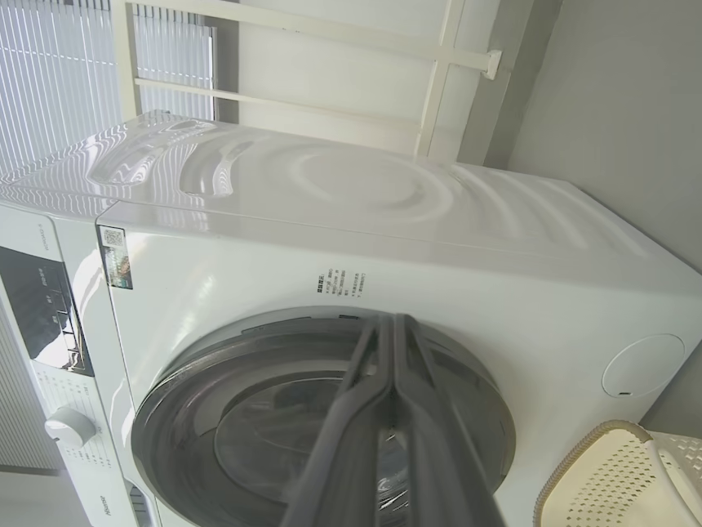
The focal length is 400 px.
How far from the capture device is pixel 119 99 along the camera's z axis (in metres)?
1.104

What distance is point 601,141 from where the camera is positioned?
0.704m

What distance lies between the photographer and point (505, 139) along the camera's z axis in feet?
3.375

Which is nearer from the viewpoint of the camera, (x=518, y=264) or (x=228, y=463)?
(x=518, y=264)

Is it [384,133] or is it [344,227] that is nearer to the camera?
[344,227]

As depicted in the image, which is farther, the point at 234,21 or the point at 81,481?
the point at 234,21

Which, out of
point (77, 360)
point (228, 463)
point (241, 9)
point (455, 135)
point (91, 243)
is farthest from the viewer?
point (455, 135)

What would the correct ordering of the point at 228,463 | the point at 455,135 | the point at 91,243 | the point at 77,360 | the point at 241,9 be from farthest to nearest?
the point at 455,135 → the point at 241,9 → the point at 228,463 → the point at 77,360 → the point at 91,243

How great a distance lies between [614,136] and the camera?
2.209ft

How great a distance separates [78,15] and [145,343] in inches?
40.05

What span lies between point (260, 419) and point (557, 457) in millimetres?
413

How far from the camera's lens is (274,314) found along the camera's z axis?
0.411 m

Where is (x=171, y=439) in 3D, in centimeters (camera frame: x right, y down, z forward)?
(-20.8, 20.4, 47.4)

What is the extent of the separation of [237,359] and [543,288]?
31.9cm

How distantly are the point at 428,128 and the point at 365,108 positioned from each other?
186 mm

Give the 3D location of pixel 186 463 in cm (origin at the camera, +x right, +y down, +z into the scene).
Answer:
(-20.5, 25.0, 50.7)

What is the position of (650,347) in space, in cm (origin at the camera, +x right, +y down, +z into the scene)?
(35.2, 10.0, 43.9)

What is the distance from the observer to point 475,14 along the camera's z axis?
1027 mm

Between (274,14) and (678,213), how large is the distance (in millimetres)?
966

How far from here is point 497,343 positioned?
17.20 inches

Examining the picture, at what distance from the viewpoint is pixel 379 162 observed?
2.109 feet

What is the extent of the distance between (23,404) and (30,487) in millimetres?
456

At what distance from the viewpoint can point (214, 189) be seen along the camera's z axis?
1.490 ft
